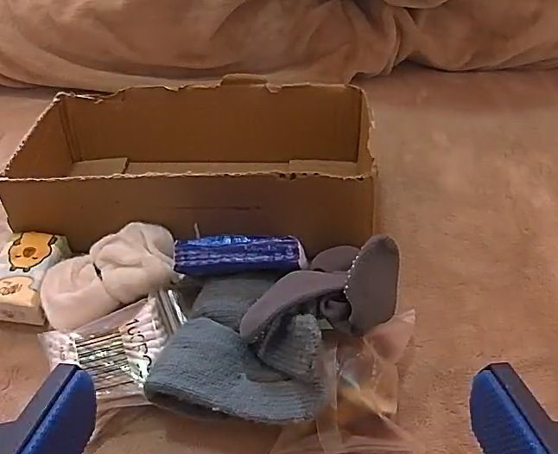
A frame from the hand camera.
(1) distance camera the tan bed near (x=549, y=217)
Report lengths in centimetres. Answer in JSON.
Solution: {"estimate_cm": 36}
(2) Do you think the tissue pack near (x=18, y=278) or the blue knitted sock near (x=222, y=367) is closer to the camera? Answer in JSON.
Solution: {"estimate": "blue knitted sock"}
(3) What's the distance from my viewpoint to the point at (x=239, y=262) (centimetres)? Answer in JSON.
Solution: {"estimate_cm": 29}
